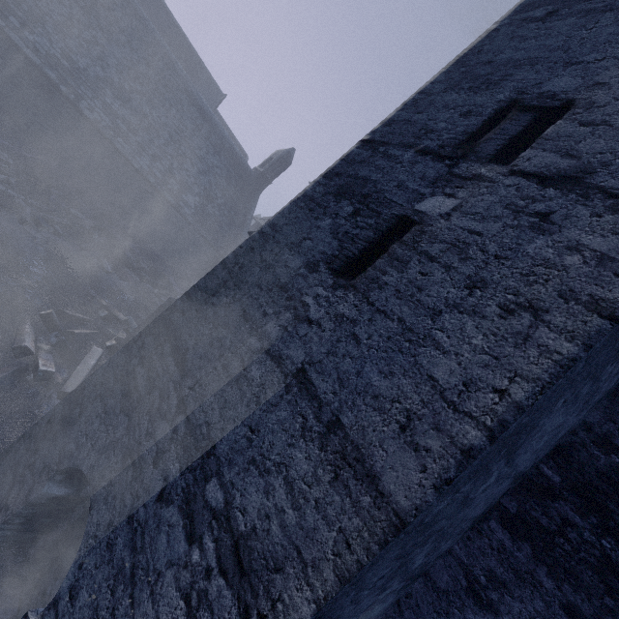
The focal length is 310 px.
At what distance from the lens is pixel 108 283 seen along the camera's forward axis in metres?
10.8

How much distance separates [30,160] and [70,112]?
177 inches

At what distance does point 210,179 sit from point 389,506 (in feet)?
77.3

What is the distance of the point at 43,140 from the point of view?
577 inches

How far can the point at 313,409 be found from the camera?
2.20 m

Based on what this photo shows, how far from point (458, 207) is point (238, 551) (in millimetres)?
2995

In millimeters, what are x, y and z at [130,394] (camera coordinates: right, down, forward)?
(-1926, 908, 3322)

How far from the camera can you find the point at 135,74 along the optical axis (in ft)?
57.2

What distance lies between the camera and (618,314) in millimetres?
1671

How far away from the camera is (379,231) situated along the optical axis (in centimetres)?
292

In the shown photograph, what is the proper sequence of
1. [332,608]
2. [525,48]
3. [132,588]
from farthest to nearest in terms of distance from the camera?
1. [525,48]
2. [132,588]
3. [332,608]

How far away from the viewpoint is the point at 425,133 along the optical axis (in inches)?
136

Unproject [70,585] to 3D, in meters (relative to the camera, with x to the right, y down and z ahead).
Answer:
(-1.81, 2.08, 2.33)

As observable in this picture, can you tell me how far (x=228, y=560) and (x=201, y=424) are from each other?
101cm

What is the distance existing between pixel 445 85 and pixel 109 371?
17.8 ft

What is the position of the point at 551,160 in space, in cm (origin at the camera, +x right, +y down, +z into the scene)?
(192, -118, 245)

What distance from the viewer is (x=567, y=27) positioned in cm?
333

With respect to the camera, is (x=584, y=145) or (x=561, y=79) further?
(x=561, y=79)

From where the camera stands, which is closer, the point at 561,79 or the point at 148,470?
the point at 148,470

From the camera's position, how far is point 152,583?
2.04 m

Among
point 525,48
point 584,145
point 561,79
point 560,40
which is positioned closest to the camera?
point 584,145

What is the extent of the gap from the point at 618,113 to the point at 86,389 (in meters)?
5.87
